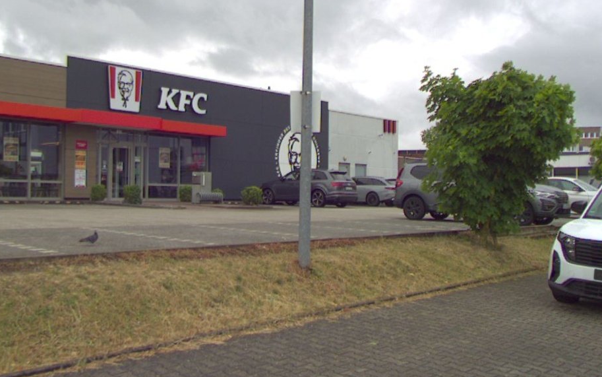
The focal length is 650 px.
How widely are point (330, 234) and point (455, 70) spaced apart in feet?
12.3

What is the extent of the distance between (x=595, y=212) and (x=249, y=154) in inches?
993

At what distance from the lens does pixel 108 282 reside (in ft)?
20.0

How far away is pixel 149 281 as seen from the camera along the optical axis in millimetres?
6372

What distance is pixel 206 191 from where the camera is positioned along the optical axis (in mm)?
25354

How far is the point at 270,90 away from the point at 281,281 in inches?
1073

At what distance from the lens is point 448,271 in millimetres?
10003

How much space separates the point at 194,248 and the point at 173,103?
22302 millimetres

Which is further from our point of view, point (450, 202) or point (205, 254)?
point (450, 202)

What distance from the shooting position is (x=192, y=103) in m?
29.9

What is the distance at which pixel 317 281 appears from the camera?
312 inches

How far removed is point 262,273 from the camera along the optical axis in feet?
25.1

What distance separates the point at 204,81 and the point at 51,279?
25.6 meters

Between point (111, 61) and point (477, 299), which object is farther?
point (111, 61)

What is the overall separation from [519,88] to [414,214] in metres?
8.34

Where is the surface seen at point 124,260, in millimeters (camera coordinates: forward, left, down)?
(6664, 1842, 724)

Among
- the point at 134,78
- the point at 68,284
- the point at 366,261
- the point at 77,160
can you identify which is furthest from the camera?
the point at 134,78

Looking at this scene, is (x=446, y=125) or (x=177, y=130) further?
(x=177, y=130)

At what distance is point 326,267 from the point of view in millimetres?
8329

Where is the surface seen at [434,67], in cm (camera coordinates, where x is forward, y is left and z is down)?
(1203, -231, -207)

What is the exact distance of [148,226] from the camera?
38.3ft

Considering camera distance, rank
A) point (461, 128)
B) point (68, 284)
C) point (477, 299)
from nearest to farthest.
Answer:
point (68, 284) < point (477, 299) < point (461, 128)

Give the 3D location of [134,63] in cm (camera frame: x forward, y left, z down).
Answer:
(2744, 717, -520)
